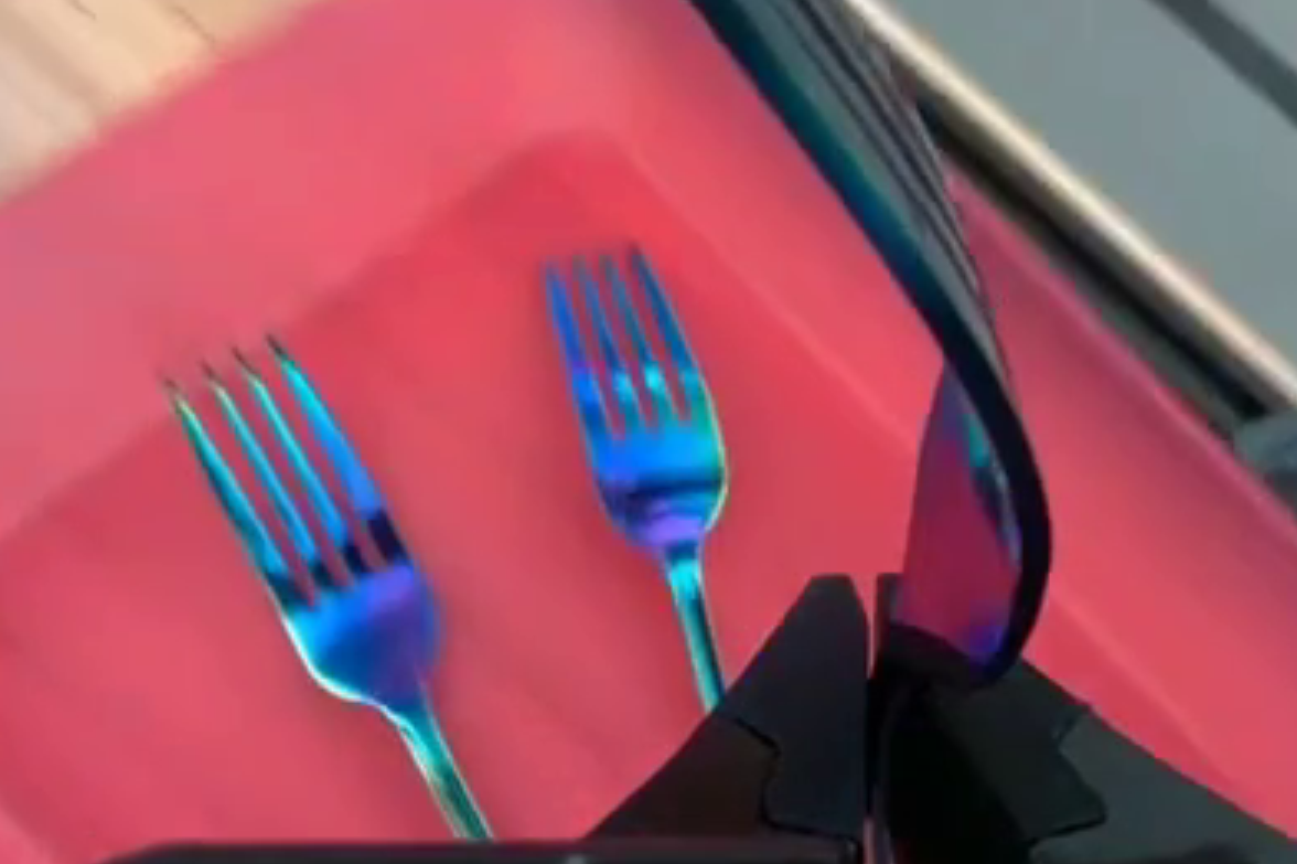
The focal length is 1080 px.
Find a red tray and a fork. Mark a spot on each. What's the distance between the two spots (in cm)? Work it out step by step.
Red tray: pixel (24, 703), depth ≈ 18.4 cm
Fork: pixel (345, 580), depth ≈ 19.6 cm
Difference in the image plane ≈ 5.5 cm
Depth difference = 19.6 − 18.4 = 1.2 cm
Total distance = √(difference in the image plane² + depth difference²) = √(5.5² + 1.2²) = 5.6 cm
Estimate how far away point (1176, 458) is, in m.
0.178
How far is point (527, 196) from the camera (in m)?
0.226
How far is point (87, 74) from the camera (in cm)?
21.3
